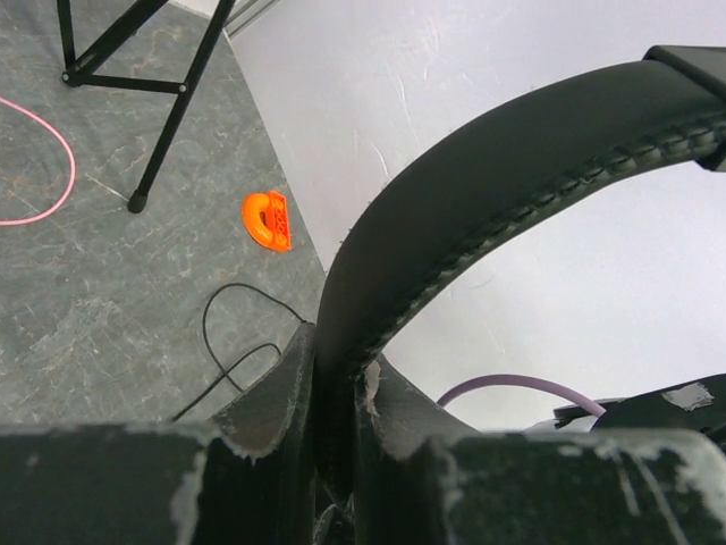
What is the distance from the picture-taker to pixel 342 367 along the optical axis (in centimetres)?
9.3

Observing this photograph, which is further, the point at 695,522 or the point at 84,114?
the point at 84,114

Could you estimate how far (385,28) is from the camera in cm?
80.1

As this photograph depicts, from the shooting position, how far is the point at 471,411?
0.851 m

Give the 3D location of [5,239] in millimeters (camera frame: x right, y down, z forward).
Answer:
(-322, -30, 423)

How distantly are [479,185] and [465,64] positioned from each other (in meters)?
0.759

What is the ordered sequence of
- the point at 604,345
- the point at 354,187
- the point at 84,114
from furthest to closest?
the point at 354,187, the point at 604,345, the point at 84,114

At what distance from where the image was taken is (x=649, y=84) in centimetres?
8.1

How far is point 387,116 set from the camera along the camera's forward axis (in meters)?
0.823

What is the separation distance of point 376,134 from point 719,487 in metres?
0.838

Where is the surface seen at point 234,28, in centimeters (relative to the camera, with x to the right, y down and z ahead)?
(-24.1, -45.4, 90.0)

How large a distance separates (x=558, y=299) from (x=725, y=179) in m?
0.260

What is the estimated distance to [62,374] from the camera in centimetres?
42.7

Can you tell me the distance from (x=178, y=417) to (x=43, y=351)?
155 mm

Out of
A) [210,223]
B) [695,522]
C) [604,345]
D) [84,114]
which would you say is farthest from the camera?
[604,345]

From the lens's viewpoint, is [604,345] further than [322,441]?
Yes

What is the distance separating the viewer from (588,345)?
75.8 centimetres

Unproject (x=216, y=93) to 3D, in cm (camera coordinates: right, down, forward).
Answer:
(-23.8, -28.8, 77.9)

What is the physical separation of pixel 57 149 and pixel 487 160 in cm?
54.8

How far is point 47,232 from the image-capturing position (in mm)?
459

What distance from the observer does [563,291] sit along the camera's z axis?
0.759m

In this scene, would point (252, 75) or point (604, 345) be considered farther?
point (252, 75)

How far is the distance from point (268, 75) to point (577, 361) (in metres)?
0.722
